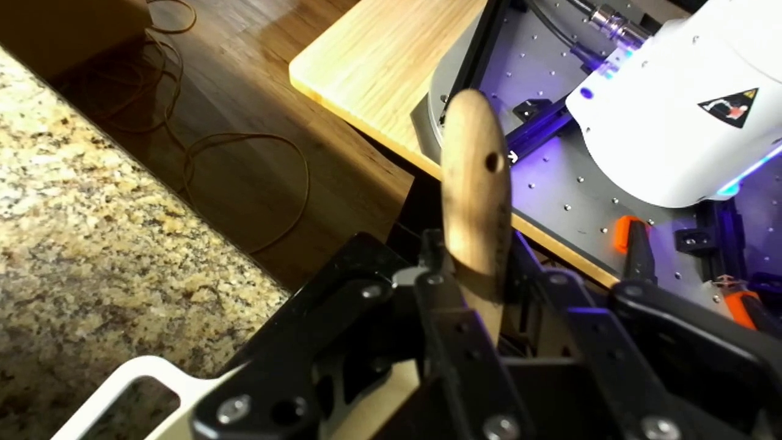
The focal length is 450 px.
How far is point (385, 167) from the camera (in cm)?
149.7
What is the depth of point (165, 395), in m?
0.33
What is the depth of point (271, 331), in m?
0.31
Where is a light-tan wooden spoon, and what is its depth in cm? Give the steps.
Position in the image: (476, 178)
Edges: (442, 220), (510, 216)
Span in the image = sqrt((510 - 442)**2 + (220 - 216)**2) = 68 px
True span ~ 2.2 cm
Distance = focal length * true span / span in the image = 450 * 2.2 / 68 = 14.6 cm
